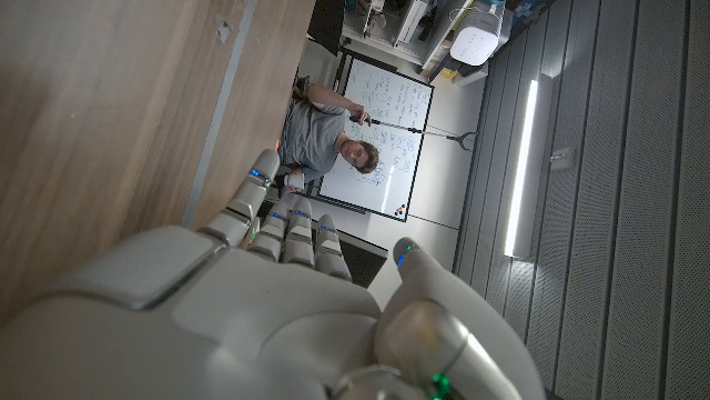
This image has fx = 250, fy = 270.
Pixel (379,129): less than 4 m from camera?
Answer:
Yes.
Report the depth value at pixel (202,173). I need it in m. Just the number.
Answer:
0.2
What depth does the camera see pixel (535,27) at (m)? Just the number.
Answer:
2.1
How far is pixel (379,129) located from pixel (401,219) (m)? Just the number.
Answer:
0.7
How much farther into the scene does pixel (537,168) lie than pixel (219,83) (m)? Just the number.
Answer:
1.5
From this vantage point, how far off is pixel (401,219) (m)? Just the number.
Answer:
2.1
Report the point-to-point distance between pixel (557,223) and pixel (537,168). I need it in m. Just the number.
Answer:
0.4
